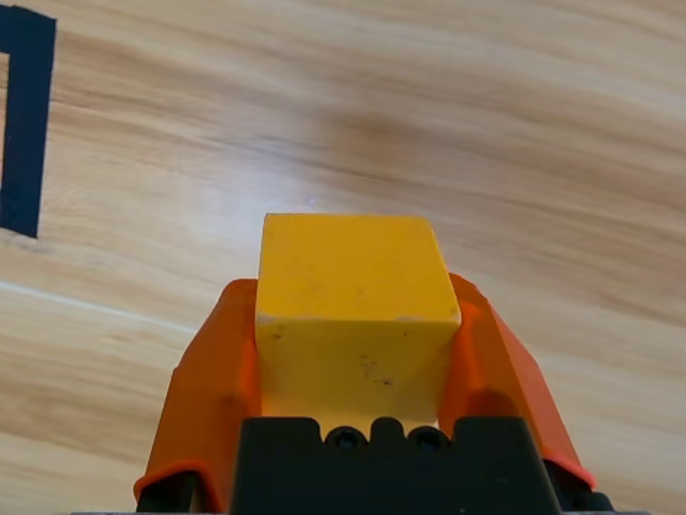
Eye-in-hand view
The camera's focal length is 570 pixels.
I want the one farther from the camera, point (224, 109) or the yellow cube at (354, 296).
Looks like point (224, 109).

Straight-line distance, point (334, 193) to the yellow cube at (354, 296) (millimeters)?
Roughly 152 millimeters in a straight line.

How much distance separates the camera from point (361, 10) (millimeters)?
About 239 millimeters from the camera.

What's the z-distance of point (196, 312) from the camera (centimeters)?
The depth is 28.4 centimeters.

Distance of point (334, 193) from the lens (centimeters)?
Around 26.4 centimeters.

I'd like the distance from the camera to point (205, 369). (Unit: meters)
I'd estimate 0.106 meters.

